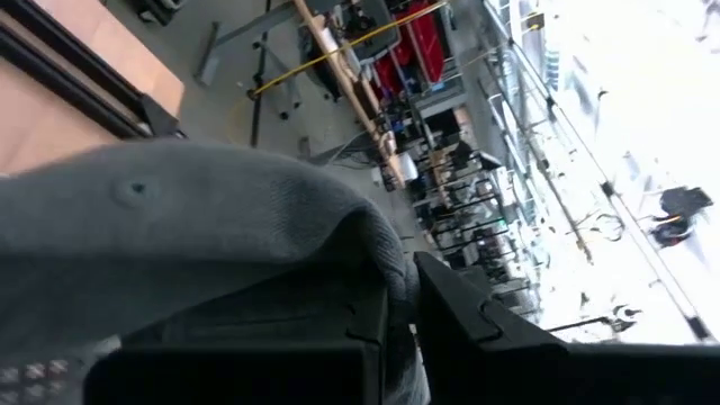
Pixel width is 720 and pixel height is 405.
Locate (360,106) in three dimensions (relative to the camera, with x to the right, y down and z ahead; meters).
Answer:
(0.003, -0.670, 2.439)

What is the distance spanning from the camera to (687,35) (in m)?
2.888

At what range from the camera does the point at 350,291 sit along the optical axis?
7.7 cm

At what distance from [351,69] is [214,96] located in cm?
91.6

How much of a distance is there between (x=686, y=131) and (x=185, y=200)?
4.272 m

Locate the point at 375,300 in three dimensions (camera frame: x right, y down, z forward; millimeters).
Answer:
(3, 19, 73)

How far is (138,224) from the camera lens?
0.097m

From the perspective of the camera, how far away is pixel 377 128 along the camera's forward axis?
8.791 feet

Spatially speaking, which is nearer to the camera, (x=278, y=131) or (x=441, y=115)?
(x=278, y=131)

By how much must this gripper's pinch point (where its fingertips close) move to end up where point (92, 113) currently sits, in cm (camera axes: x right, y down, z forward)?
(-32.4, -12.8, 31.3)

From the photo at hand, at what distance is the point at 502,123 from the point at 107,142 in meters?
5.374

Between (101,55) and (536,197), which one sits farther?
(536,197)

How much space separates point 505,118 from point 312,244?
5599 millimetres

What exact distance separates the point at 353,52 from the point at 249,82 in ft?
2.648

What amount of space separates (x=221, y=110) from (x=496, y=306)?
2.416m

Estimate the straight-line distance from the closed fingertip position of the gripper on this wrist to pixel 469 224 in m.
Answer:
5.327

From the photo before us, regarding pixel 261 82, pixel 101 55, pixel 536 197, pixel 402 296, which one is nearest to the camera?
pixel 402 296

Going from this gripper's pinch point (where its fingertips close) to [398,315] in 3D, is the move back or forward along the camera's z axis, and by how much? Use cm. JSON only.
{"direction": "back", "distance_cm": 2.0}

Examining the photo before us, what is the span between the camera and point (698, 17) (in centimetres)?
277.7

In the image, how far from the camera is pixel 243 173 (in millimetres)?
103

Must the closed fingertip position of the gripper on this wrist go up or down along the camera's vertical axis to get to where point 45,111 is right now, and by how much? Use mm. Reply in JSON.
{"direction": "up", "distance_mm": 117}

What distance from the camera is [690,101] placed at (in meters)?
3.041

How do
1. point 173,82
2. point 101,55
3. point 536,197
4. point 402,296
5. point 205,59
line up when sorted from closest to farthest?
1. point 402,296
2. point 101,55
3. point 173,82
4. point 205,59
5. point 536,197

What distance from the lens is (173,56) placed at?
1.964 metres

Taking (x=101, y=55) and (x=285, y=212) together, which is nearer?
(x=285, y=212)

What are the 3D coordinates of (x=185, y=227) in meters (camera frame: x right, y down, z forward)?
(-0.047, 0.006, 0.097)

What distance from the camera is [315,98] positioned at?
3.940 metres
